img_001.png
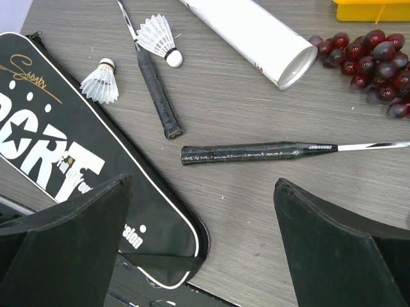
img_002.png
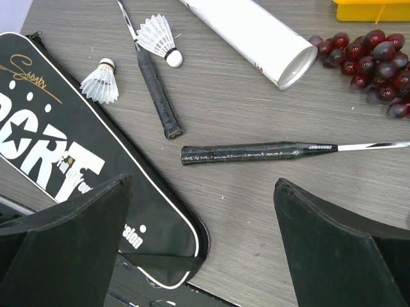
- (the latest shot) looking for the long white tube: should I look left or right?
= right
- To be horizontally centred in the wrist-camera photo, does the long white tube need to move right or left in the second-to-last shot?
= left
